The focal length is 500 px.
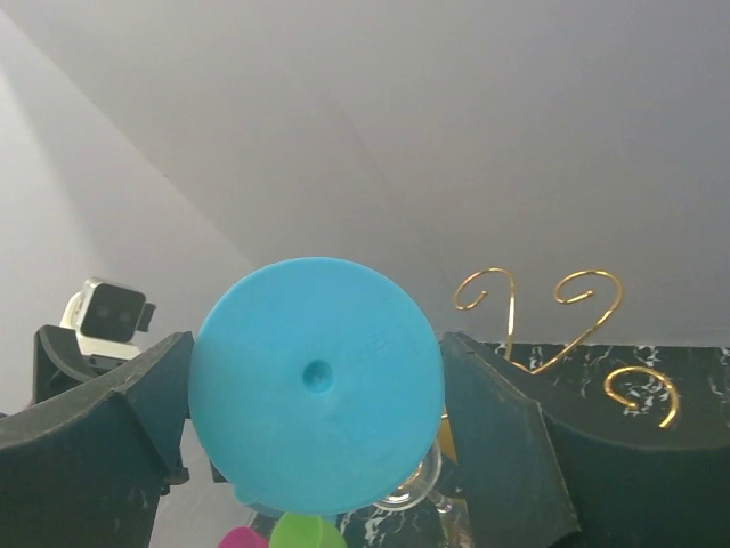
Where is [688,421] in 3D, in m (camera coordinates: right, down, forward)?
(0.390, 0.179, 0.624)

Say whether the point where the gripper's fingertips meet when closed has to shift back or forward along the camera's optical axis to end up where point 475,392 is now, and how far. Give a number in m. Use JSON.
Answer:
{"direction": "back", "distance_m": 0.031}

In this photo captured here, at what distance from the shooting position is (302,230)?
0.86 m

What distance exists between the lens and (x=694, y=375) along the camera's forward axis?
0.66 meters

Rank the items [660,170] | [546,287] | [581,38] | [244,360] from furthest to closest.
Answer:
[546,287], [660,170], [581,38], [244,360]

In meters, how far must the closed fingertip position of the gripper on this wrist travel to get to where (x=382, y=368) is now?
0.02

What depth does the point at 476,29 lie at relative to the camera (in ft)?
1.59

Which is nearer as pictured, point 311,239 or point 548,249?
point 548,249

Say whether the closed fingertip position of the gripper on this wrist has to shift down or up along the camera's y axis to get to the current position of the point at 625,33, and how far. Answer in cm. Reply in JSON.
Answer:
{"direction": "up", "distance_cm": 22.6}

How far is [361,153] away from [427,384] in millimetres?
559

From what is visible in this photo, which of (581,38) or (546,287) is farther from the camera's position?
(546,287)

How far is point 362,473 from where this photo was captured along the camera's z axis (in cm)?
13.3

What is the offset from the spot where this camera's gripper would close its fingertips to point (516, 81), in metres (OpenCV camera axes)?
(0.164, -0.213, 0.360)

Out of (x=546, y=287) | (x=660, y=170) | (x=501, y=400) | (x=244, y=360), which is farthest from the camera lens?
(x=546, y=287)

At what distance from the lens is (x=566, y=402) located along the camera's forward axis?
0.09 metres

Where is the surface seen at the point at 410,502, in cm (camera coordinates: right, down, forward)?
(3.2, 16.4, 35.6)

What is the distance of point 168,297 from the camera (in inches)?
34.20

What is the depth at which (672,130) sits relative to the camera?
19.22 inches

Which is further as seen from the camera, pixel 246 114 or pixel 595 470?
pixel 246 114

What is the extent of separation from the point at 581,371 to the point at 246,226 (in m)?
0.61

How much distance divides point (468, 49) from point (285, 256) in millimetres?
547

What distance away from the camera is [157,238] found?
2.831 ft

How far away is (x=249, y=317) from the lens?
14.3cm

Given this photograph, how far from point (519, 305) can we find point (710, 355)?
0.24 meters

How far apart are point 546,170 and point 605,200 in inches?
2.86

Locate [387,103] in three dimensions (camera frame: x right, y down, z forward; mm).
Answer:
(25, -201, 588)

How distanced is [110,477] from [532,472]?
0.244 feet
